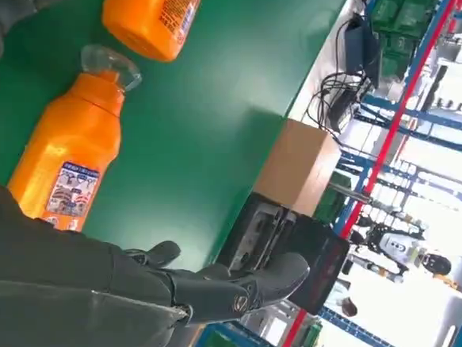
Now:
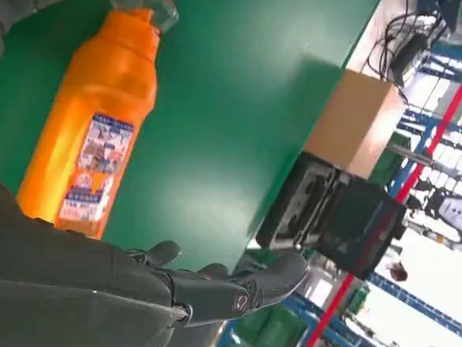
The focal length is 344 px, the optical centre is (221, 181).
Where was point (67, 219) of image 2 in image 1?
hidden
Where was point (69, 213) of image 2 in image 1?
hidden
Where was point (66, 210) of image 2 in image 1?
hidden
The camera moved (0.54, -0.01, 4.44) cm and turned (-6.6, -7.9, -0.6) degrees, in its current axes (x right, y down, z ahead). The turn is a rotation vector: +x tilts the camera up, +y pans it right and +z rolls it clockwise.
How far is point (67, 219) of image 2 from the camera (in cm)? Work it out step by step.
In image 1: hidden, so can't triangulate
Estimated depth ≈ 30.7 cm
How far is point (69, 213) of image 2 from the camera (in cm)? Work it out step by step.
In image 1: hidden, so can't triangulate
Estimated depth ≈ 30.5 cm
